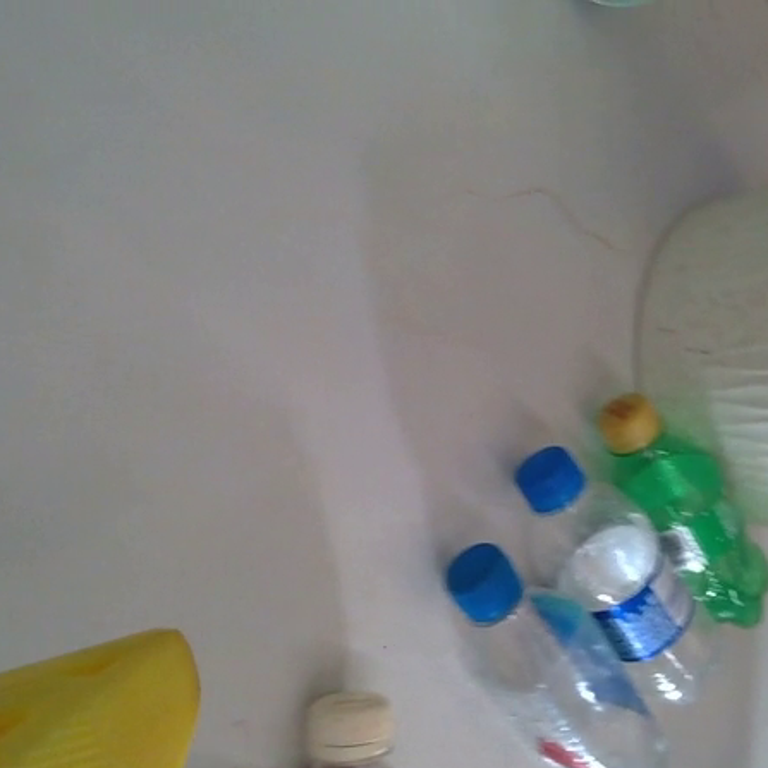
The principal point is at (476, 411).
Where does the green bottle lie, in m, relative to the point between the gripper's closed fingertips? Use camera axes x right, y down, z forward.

[0.100, 0.001, 0.258]

